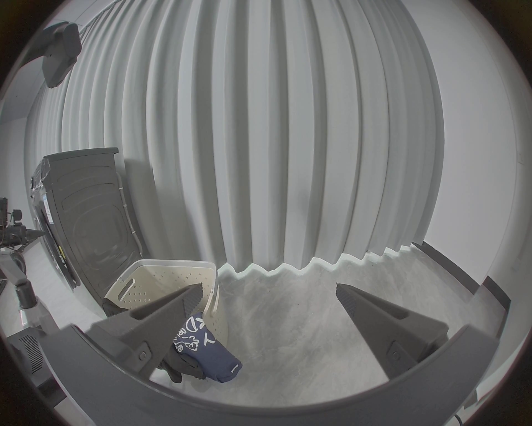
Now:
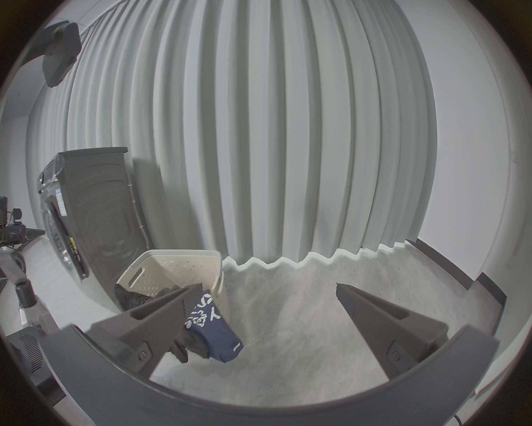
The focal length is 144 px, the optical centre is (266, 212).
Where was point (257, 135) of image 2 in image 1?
[257, 132]
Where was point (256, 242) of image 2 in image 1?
[256, 247]
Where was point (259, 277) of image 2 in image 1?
[259, 286]
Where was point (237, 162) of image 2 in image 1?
[235, 162]
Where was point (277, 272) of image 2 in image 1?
[279, 279]
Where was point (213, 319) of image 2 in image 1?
[206, 343]
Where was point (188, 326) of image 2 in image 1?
[179, 350]
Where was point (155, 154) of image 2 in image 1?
[148, 155]
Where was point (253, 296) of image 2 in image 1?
[253, 306]
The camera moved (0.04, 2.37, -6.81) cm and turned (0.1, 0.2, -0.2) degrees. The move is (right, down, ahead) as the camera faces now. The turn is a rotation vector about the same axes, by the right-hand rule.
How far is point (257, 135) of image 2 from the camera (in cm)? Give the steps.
Match in image 1: (257, 132)
Lens distortion: too large to triangulate
Estimated depth ≈ 71.9 cm
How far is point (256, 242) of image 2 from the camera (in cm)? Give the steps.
Match in image 1: (256, 247)
Lens distortion: small
Without the rotation = (256, 247) rotated by (-0.1, -0.2, 0.2) degrees = (255, 247)
Disparity in y = 247 - 242 = 5 px, too small to triangulate
Estimated depth ≈ 94.9 cm
